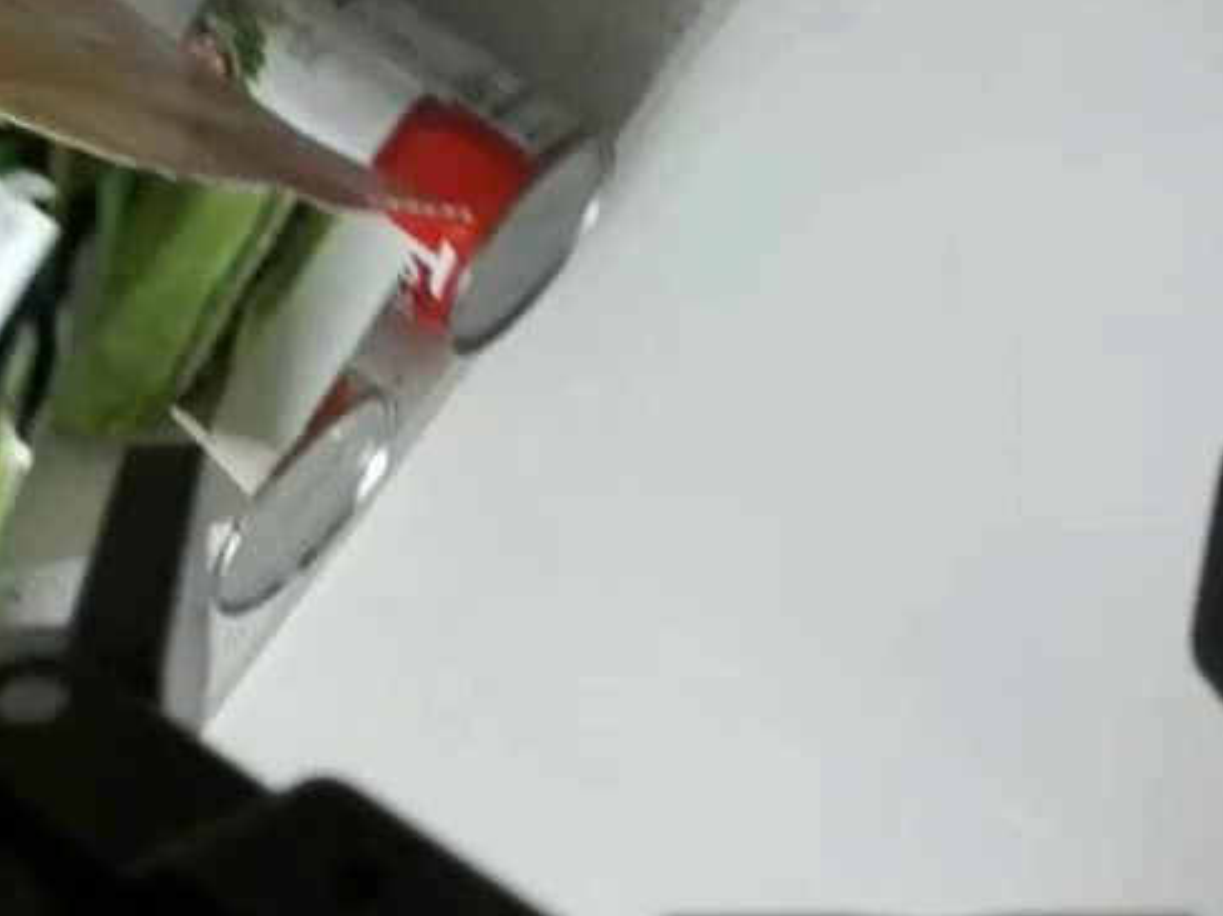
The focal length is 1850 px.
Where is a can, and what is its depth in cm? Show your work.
Position in the image: (353, 64)
Opposite edges: (207, 2), (559, 266)
Size in the image = √((559 − 207)² + (266 − 2)²) = 440 px
Physical size ≈ 12.4 cm
Depth = focal length × physical size ÷ size in the image = 1850 × 12.4 ÷ 440 = 52.1 cm
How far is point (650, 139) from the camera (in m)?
0.58
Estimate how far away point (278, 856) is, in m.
0.09
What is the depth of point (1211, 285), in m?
0.53
